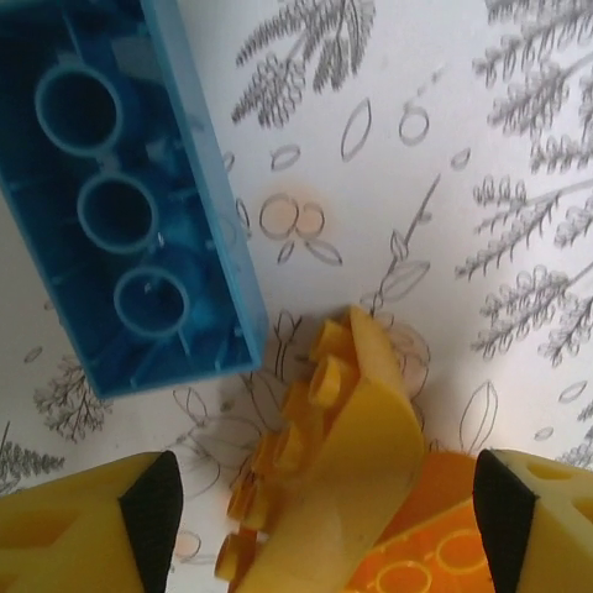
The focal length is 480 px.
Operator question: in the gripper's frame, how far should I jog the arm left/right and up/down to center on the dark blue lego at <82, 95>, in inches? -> Left 1.5 in, up 2.7 in.
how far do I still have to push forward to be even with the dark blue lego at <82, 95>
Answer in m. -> Approximately 0.012 m.
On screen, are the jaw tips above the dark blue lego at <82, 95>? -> No.
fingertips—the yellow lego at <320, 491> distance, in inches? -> Approximately 0.3 in.
